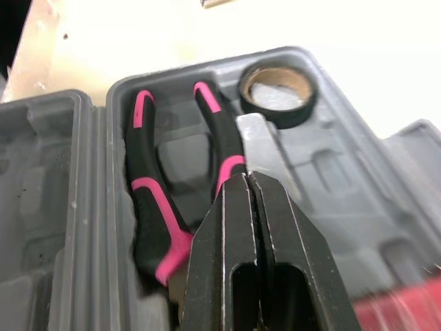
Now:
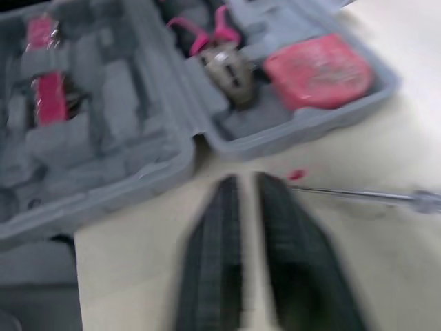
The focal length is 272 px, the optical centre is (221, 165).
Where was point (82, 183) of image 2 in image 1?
out of view
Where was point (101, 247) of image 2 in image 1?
out of view
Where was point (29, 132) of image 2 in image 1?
out of view
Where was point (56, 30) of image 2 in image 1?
out of view
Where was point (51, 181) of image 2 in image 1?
out of view
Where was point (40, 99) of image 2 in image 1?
out of view
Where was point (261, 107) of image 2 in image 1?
out of view
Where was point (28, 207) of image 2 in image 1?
out of view
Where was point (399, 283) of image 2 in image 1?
out of view
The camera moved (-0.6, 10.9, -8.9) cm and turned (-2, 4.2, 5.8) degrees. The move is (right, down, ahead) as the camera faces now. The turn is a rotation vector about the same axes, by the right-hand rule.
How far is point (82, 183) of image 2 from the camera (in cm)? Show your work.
Same point in image 1: out of view, so can't triangulate
Estimated depth ≈ 15.7 cm
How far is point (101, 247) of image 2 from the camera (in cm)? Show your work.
Same point in image 1: out of view, so can't triangulate
Estimated depth ≈ 13.7 cm
